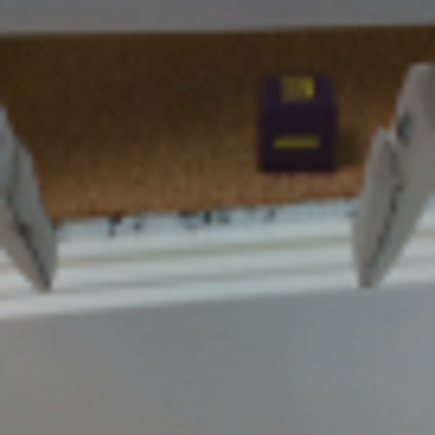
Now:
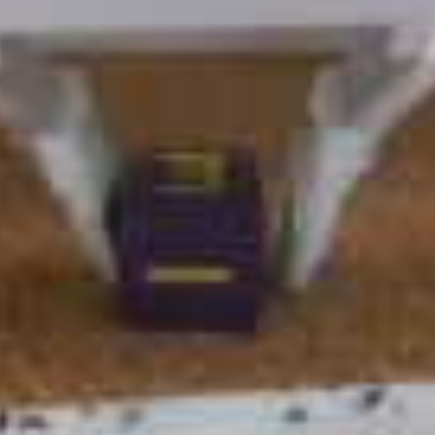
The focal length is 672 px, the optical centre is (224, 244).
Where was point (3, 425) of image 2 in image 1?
[209, 218]
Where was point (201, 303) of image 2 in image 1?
[301, 157]
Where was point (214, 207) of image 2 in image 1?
[308, 104]
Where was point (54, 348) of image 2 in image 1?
[226, 184]
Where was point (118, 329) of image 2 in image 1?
[257, 175]
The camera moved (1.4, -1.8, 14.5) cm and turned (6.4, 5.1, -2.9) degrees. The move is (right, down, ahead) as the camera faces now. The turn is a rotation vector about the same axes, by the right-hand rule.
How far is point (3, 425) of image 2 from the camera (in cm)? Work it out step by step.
Same point in image 1: (209, 218)
Lens distortion: small
Corrected for the turn = (209, 218) rotated by (-6.4, -5.1, 2.9) degrees = (148, 291)
Shift in x = 148 - 3 = 145 px
Pixels from centre = 148 - 224 = -76 px
Depth = (focal length * move right - pixels from centre * move ahead) / shift = (672 * 1.4 - (-76) * 14.5) / 145 = (940.8 - (-1102)) / 145 = 2042.8 / 145 = 14.1 cm
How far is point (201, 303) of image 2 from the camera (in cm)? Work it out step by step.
Same point in image 1: (301, 157)
Lens distortion: small
Corrected for the turn = (301, 157) rotated by (-6.4, -5.1, 2.9) degrees = (243, 235)
Shift in y = 235 - 303 = -68 px
Pixels from centre = 235 - 244 = -9 px
Depth = (focal length * move down - pixels from centre * move ahead) / shift = (672 * (-1.8) - (-9) * 14.5) / (-68) = (-1209.6 - (-130.5)) / (-68) = -1079.1 / (-68) = 15.9 cm
